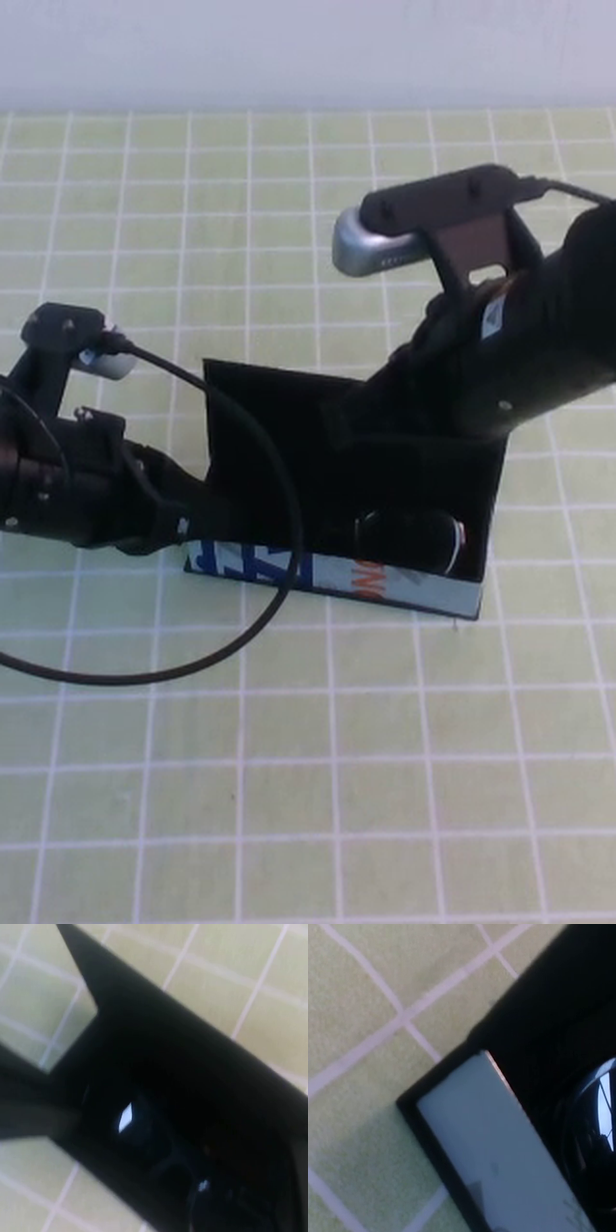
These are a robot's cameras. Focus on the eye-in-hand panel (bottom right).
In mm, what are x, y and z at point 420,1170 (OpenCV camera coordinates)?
(-10, 22, 126)

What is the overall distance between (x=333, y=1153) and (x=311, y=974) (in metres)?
0.045

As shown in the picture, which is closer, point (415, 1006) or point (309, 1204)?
point (309, 1204)

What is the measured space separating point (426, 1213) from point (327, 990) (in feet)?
0.194

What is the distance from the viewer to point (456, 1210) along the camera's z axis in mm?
127

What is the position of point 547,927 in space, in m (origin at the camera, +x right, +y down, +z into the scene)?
(0.031, -0.054, 0.189)

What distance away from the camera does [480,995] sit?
0.159 m

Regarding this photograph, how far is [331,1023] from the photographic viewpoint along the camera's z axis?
0.128m

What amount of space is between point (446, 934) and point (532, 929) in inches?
1.54

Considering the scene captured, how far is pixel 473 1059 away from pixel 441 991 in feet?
0.177

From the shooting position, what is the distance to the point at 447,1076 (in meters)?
0.111

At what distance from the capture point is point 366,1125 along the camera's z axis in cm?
12.4

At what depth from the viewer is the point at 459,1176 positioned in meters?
0.121

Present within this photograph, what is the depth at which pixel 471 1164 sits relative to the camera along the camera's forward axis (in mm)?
117

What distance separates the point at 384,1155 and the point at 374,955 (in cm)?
5.5

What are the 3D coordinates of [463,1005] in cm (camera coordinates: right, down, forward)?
(0.1, -2.1, 15.4)

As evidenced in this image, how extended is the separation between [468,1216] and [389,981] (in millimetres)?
65

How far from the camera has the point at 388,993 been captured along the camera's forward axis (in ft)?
0.462

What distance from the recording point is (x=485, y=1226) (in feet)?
0.398

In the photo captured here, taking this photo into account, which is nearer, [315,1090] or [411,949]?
[315,1090]
